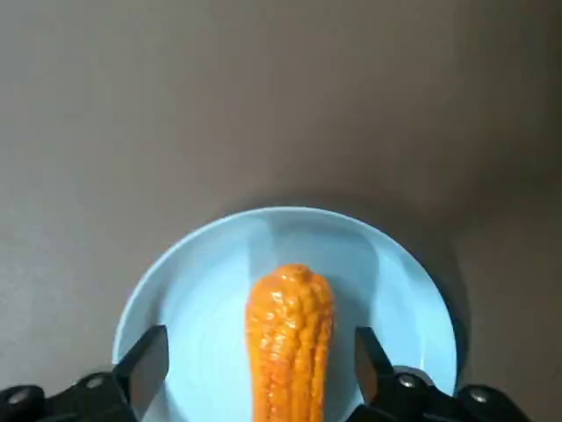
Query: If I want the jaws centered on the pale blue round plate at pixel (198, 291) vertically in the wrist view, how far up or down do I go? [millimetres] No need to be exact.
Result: Up 6mm.
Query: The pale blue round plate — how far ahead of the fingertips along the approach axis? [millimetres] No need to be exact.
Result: 37mm.
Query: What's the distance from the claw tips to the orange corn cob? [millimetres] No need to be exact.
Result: 13mm.
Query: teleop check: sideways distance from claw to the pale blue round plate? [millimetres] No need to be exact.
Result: Left 39mm.
